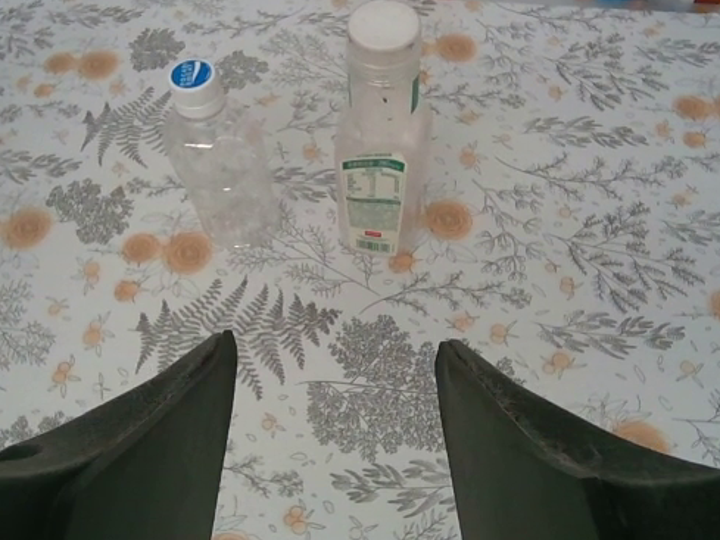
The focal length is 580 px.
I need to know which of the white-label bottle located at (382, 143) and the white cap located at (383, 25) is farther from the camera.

The white-label bottle

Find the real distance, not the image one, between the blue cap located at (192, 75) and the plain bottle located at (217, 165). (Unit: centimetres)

6.2 cm

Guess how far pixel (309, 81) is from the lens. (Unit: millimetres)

560 mm

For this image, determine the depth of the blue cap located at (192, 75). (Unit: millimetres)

342 mm

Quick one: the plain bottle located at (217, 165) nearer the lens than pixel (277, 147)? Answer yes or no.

Yes

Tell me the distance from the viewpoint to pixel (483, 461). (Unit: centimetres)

10.0 cm

